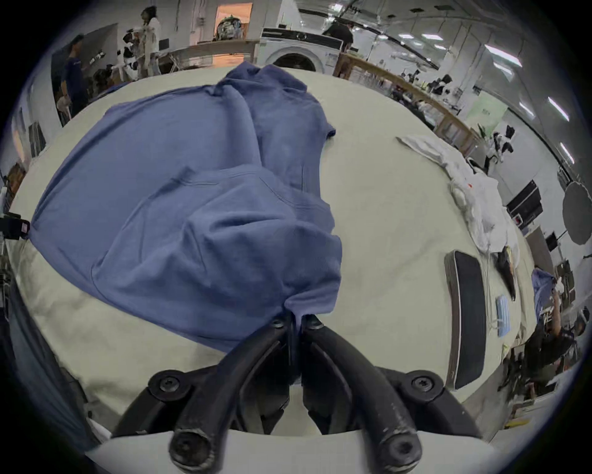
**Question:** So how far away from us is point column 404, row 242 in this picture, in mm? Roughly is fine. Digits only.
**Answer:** 159

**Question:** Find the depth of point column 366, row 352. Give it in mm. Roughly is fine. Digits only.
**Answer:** 103

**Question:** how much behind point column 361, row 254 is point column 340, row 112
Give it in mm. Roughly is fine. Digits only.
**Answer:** 159

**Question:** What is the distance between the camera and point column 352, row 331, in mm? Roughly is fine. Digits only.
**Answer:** 110

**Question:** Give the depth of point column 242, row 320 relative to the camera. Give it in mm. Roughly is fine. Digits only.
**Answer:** 95

